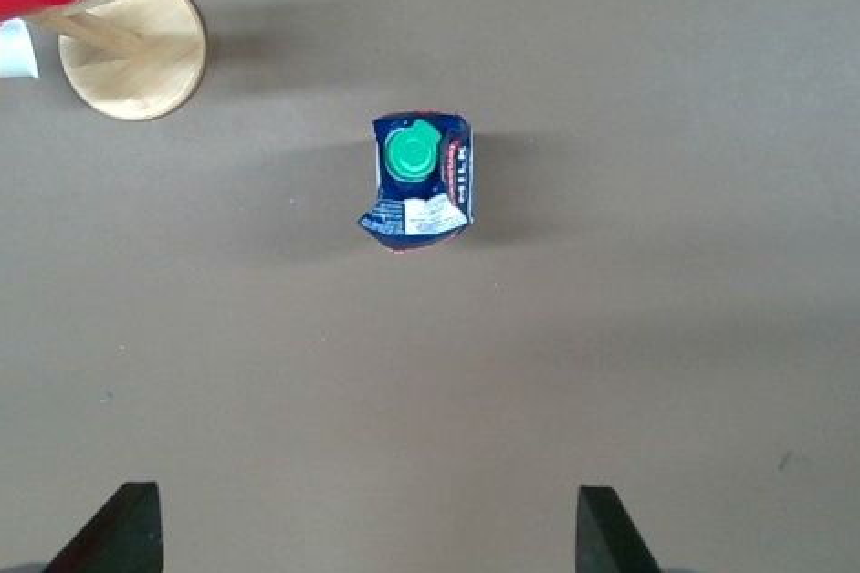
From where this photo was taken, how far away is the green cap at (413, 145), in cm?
41.9 cm.
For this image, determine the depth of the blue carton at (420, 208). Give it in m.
0.420 m.
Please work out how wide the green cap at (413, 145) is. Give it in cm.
3.0 cm.
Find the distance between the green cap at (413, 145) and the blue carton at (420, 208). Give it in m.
0.038 m.
